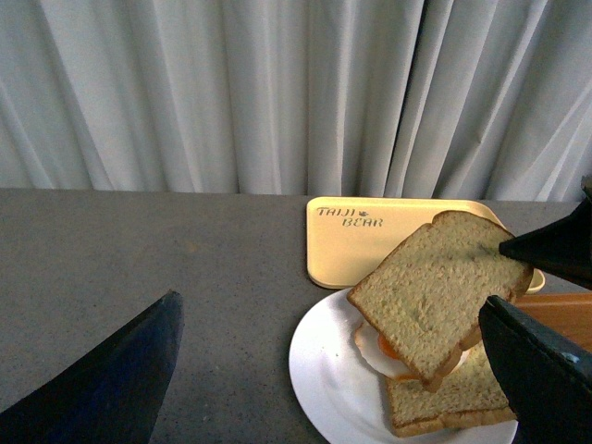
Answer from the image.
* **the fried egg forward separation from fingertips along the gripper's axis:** 169mm
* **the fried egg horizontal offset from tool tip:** Right by 69mm
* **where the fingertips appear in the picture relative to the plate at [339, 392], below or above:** Above
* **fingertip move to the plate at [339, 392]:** Right by 32mm; down by 229mm; forward by 138mm
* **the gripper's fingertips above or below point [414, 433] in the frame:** Above
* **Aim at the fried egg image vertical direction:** Down
